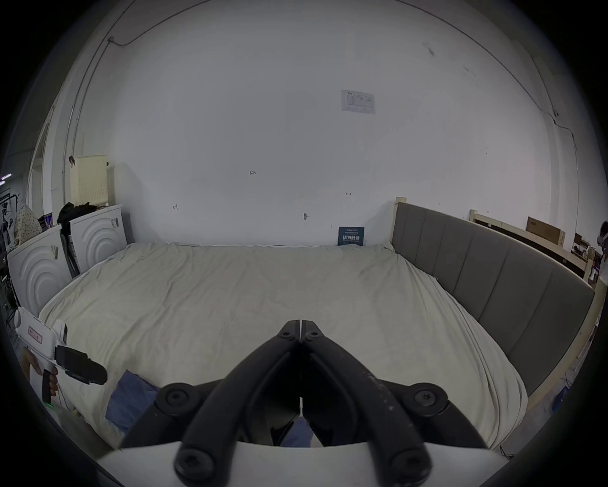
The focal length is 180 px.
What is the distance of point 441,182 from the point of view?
1.052 m

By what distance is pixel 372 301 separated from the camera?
55.8 centimetres

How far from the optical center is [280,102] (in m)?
0.902

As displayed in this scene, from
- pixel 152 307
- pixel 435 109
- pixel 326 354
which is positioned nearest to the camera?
pixel 326 354

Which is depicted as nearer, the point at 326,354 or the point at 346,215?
the point at 326,354

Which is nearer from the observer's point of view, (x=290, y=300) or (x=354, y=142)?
(x=290, y=300)

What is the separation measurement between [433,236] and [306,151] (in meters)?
0.851

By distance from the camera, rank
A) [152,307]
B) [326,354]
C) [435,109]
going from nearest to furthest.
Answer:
[326,354] < [152,307] < [435,109]

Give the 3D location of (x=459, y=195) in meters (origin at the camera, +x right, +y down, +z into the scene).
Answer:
(1.265, -0.395, 1.069)

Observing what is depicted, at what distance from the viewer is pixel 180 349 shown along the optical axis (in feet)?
1.117

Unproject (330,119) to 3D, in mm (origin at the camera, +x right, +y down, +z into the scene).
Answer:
(162, -779, 946)

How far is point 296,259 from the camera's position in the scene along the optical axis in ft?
3.029

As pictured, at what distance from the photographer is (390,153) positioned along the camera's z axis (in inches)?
39.80

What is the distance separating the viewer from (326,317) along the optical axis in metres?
0.504

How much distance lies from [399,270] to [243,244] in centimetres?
97.4

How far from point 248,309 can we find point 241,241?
0.749m

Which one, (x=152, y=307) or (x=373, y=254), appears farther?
(x=373, y=254)

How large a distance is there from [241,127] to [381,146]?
35.96 inches

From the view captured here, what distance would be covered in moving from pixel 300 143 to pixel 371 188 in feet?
1.757

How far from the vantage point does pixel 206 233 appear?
117.4 cm

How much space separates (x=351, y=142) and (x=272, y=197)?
61.6 cm

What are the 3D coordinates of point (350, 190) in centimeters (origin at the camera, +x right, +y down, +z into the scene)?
(29.3, -34.5, 109.5)

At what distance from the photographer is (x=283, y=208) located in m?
1.128
